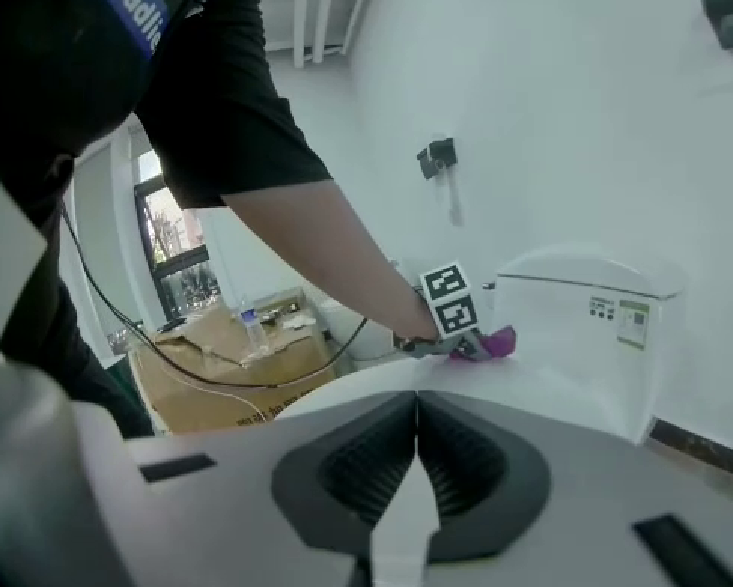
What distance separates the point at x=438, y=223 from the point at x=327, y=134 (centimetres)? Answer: around 138.3 cm
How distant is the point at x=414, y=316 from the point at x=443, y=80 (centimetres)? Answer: around 105.9 cm
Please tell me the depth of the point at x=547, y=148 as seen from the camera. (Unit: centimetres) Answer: around 44.8 cm
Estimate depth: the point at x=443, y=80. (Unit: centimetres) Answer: around 71.1 cm
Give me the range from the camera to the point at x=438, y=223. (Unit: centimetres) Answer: around 114.6 cm
